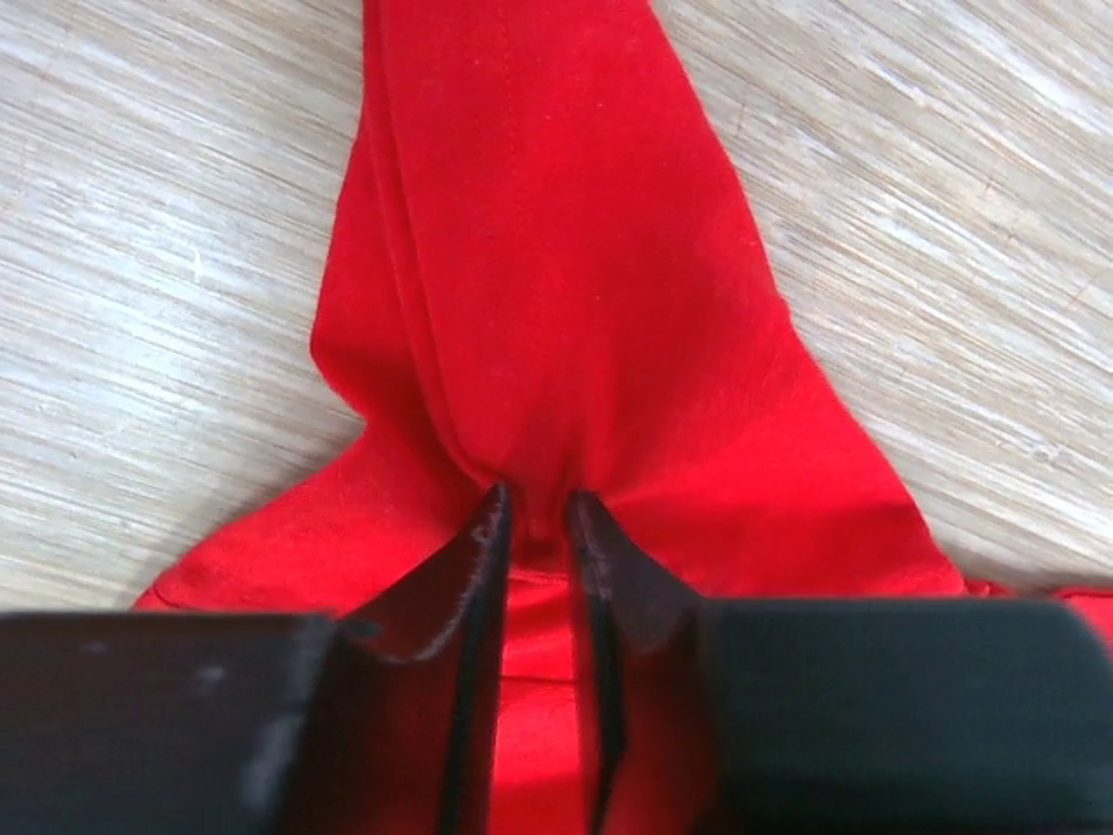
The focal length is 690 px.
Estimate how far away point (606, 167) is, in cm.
12.7
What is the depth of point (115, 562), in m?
0.149
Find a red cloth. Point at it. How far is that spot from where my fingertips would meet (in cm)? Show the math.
Where the fingertips would meet: pixel (542, 505), depth ~ 14.9 cm
Red cloth: pixel (553, 317), depth ~ 13.6 cm
Forward = object depth - fingertip depth = 13.6 - 14.9 = -1.3 cm
Right of the fingertips ~ 0.2 cm
Down from the fingertips ~ -3.9 cm
Total distance = sqrt(forward**2 + right**2 + down**2) = sqrt((-1.3)**2 + 0.2**2 + (-3.9)**2) = 4.1 cm
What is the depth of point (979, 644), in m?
0.034
